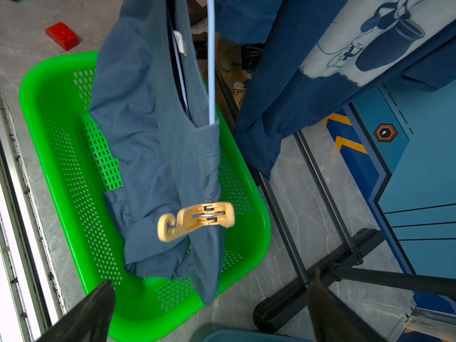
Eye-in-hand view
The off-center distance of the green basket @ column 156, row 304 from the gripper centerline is 7.8cm to the left.
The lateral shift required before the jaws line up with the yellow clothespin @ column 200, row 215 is 0.8cm to the left.
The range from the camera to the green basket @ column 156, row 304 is 28.1cm.
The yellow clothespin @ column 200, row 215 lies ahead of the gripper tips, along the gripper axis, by 4.6cm.
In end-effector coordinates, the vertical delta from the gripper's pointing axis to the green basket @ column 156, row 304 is 18.7cm down.
